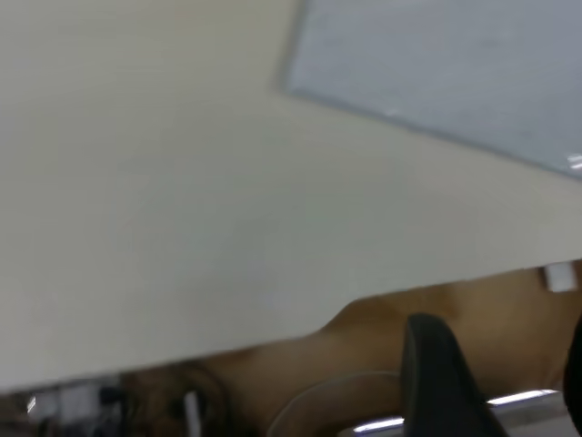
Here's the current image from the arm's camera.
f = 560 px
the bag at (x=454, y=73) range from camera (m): 0.55
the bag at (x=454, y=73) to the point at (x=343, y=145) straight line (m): 0.13
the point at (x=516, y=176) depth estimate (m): 0.54
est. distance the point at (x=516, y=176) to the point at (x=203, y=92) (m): 0.31
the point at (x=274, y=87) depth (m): 0.53
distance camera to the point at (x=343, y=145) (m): 0.53
